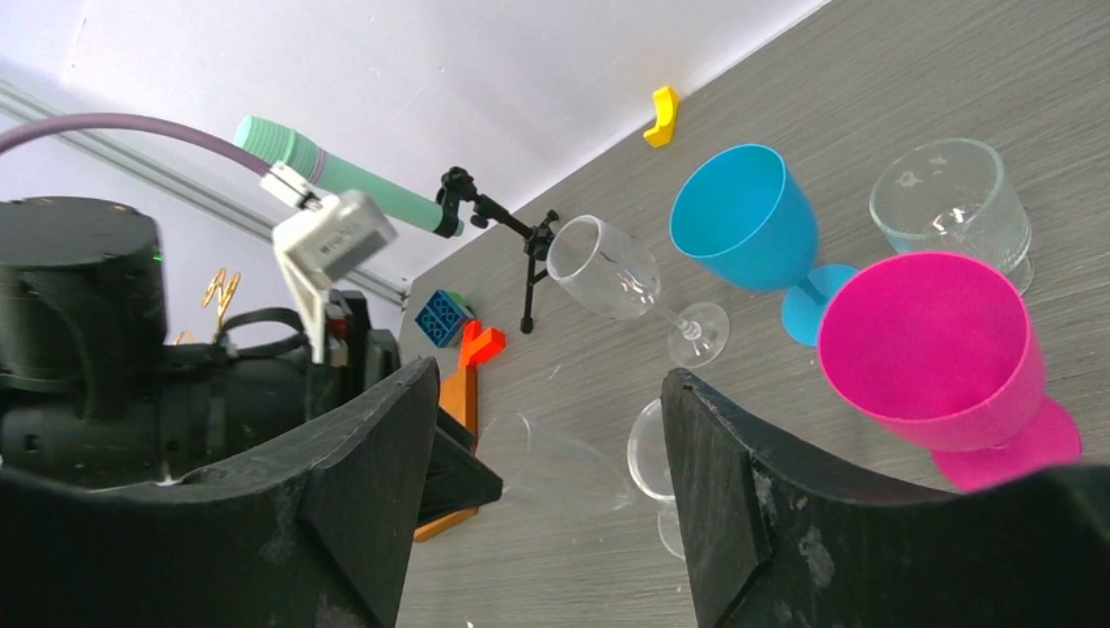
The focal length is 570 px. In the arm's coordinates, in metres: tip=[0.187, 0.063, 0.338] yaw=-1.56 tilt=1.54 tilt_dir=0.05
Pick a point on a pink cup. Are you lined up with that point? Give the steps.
Pink cup: at (931, 359)
Going straight down, the gripper lands at: (947, 576)
Offset right in the image ≈ 0.052 m (measured parallel to the ground, though from here the point appears left of the landing spot)
Offset up in the image ≈ 0.087 m
Image right, in the arm's axes = (cos(yaw), sin(yaw)) = (cos(-1.56), sin(-1.56)) = (0.011, -1.000)
Image up, in the arm's axes = (-sin(yaw), cos(yaw)) = (1.000, 0.011)
Move = offset right · image right + offset up · image up = 0.052 · (0.011, -1.000) + 0.087 · (1.000, 0.011) = (0.088, -0.051) m
Goal = tip + move = (0.187, 0.063) + (0.088, -0.051) = (0.275, 0.012) m
Distance to move = √(0.088² + (-0.051)²) = 0.102 m
Lined up (within 0.02 m)? 0.102 ≥ 0.02, so no
